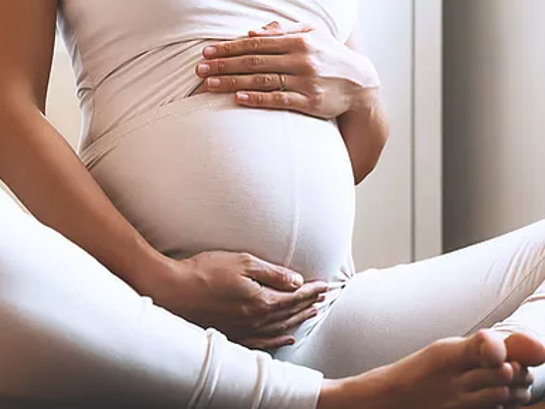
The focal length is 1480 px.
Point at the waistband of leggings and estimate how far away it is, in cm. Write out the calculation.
Location: (152, 118)
Opposite edges: (79, 153), (234, 95)
Apparent size = √((234 - 79)² + (153 - 95)²) = 165 px
Actual size ≈ 17.0 cm
Distance from the camera = focal length · actual size / apparent size = 1480 · 17.0 / 165 = 152.5 cm
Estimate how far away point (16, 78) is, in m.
1.513
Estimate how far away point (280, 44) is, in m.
1.558
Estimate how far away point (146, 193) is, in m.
1.501
